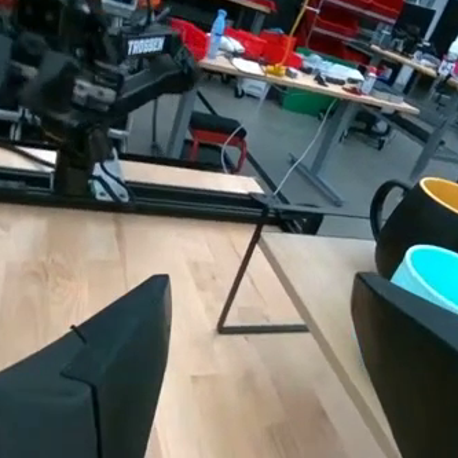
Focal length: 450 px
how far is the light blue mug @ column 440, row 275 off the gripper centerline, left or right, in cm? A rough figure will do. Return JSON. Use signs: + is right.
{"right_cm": 16}

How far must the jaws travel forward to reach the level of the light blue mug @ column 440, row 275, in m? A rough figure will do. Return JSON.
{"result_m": 0.20}

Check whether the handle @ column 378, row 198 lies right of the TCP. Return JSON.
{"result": true}

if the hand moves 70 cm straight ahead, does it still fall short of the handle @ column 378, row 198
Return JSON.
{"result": false}

